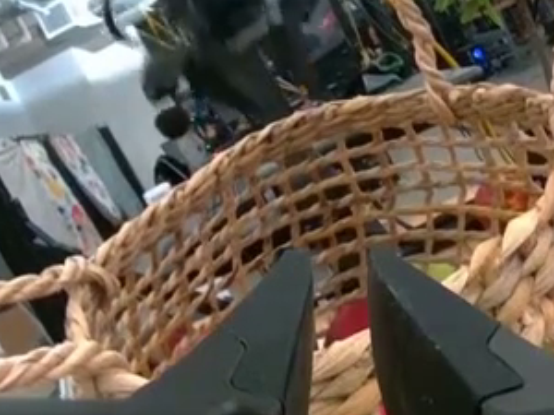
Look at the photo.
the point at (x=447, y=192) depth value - 41.6 cm
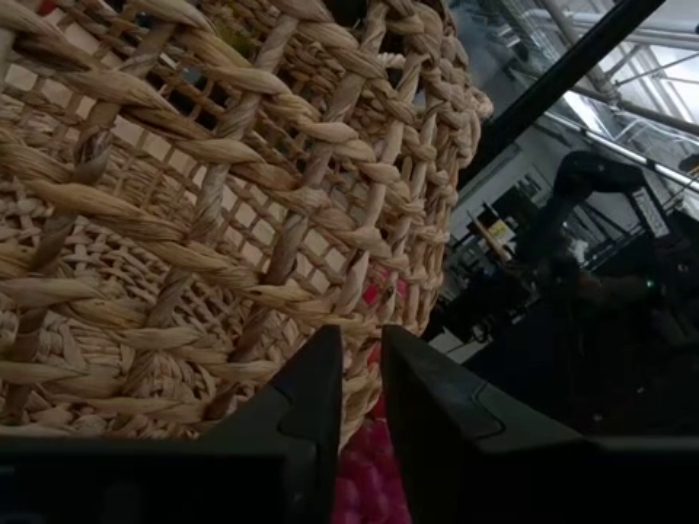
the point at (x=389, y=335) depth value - 9.7 cm
